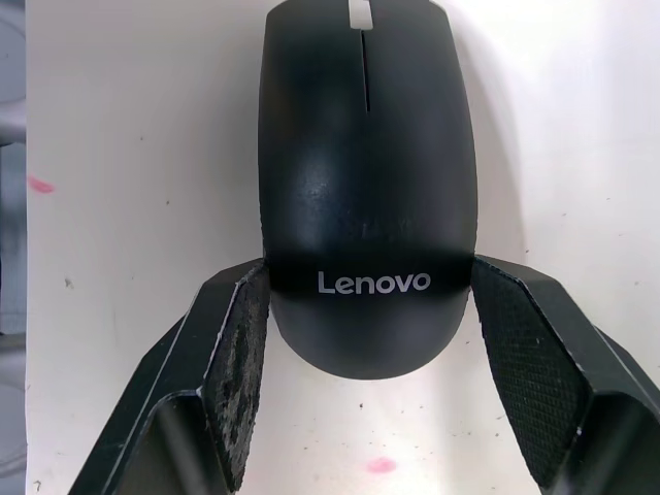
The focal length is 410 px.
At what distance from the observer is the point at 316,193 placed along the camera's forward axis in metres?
0.095

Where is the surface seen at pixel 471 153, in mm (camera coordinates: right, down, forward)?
(38, -24, 108)

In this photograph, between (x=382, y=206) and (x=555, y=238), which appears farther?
(x=555, y=238)

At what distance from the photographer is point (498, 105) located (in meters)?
0.130

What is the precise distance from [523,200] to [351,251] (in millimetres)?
71

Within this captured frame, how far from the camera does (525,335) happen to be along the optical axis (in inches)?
2.87

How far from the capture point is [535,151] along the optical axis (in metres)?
0.131

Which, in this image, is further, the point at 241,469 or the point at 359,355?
the point at 359,355

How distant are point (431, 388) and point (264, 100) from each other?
10.5cm

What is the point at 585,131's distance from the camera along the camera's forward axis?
0.130 meters

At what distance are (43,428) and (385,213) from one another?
0.448ft

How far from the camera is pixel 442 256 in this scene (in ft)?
0.315

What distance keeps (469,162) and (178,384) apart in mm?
85

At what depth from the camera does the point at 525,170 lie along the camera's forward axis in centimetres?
13.1

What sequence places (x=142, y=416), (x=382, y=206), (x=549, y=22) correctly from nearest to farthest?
(x=142, y=416)
(x=382, y=206)
(x=549, y=22)

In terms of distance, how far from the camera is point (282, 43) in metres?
0.108

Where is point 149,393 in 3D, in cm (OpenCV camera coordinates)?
(-2.6, 2.2, 5.8)

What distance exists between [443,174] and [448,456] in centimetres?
9.8

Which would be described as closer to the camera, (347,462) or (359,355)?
(359,355)

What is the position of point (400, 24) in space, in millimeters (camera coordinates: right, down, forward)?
(19, -57, 104)

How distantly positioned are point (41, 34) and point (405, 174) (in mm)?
129

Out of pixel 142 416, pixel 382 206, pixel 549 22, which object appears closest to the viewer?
pixel 142 416

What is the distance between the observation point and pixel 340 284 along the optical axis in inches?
3.72
